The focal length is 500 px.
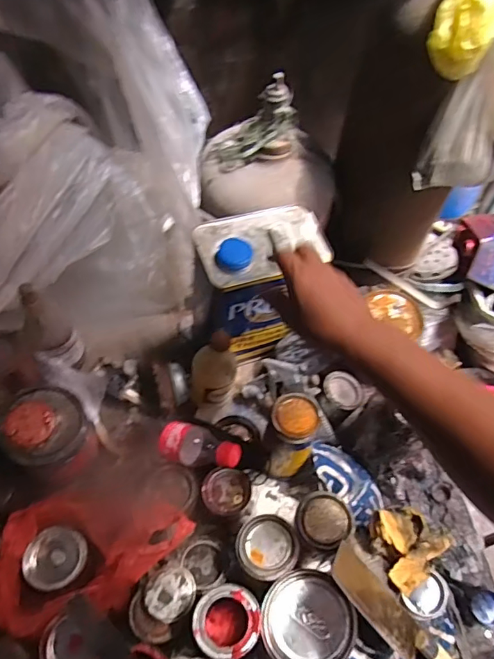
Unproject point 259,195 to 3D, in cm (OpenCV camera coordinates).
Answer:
(2.2, -22.6, 85.9)

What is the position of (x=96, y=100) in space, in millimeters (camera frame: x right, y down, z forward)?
(-272, -414, 944)

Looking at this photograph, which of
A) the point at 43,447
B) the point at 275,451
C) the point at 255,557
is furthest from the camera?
the point at 275,451

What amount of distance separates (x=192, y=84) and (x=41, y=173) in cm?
31.9

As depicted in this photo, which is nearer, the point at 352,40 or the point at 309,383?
the point at 309,383

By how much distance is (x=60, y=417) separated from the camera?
2.119 ft

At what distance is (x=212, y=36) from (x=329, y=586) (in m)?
0.97

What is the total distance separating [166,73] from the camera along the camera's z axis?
2.798 ft

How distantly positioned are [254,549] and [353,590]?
0.401 feet

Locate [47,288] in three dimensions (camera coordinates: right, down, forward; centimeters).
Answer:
(-31.7, -6.4, 82.2)

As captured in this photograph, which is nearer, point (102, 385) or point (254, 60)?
point (102, 385)

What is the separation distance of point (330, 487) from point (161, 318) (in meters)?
0.41

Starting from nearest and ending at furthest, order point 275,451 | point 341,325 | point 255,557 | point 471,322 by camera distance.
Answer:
point 341,325 → point 255,557 → point 275,451 → point 471,322

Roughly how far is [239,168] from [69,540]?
2.047ft

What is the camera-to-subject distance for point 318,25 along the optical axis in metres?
0.99

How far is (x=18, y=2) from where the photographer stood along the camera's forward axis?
831 millimetres

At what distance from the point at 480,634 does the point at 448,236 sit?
0.92 m

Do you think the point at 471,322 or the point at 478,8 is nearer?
the point at 478,8

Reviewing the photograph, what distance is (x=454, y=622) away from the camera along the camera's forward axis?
0.64 meters

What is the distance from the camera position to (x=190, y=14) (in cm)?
95.6

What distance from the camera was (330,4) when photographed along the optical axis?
0.96 meters

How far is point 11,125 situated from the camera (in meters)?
0.75

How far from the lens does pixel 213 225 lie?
66.9cm
